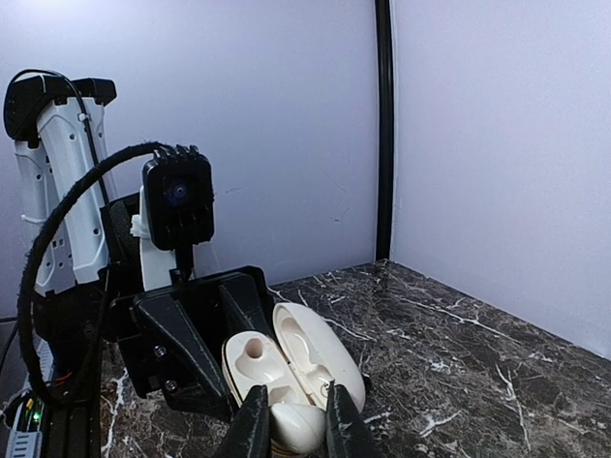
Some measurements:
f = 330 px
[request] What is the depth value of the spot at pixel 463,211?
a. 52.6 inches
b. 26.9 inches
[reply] b
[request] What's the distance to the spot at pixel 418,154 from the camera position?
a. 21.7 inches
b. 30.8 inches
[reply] b
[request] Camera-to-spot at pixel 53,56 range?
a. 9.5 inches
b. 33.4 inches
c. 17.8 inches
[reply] c
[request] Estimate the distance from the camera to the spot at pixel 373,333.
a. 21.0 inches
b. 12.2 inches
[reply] a
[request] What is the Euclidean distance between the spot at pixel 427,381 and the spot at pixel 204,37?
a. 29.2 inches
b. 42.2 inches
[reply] a
